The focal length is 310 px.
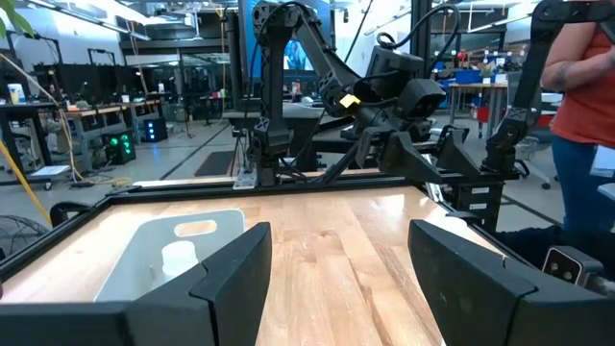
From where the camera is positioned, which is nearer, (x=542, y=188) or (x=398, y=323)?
(x=398, y=323)

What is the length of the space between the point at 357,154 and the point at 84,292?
0.400 m

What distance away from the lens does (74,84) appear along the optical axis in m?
3.478

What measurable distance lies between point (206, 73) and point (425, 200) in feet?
15.606

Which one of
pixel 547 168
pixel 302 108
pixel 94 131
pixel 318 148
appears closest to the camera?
pixel 318 148

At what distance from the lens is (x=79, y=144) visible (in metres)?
3.517

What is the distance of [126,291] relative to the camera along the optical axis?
0.318 m

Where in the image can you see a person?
(586,96)

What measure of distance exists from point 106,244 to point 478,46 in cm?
539.8

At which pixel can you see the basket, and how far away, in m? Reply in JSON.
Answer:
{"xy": [135, 259], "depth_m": 0.361}

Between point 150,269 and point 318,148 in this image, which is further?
point 318,148

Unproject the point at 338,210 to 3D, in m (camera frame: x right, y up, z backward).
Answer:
(0.058, -0.068, -0.635)

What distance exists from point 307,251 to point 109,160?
4.233 meters

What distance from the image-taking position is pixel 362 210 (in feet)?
2.069

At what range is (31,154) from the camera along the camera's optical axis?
3494 mm

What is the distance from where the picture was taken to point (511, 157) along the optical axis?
745 millimetres

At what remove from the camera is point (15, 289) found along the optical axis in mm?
408

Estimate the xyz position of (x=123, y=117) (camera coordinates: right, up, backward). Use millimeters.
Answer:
(-2505, 788, -4145)

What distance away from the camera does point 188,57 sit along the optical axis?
15.310 feet
